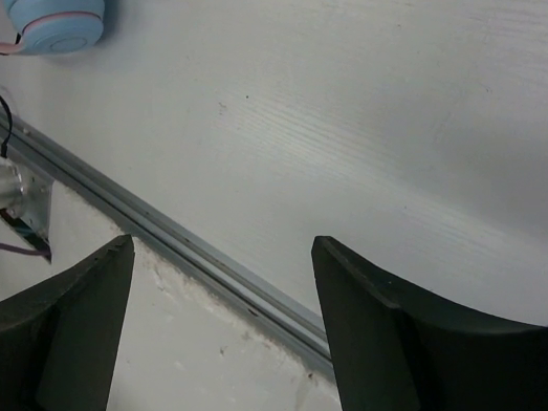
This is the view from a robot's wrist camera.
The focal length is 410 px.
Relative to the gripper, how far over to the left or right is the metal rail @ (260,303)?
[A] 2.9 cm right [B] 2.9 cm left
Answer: [A] 2.9 cm right
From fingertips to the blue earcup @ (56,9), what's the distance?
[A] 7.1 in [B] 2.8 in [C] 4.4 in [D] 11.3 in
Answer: [D] 11.3 in
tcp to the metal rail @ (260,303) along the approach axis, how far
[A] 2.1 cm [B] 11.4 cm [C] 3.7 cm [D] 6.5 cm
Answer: [D] 6.5 cm
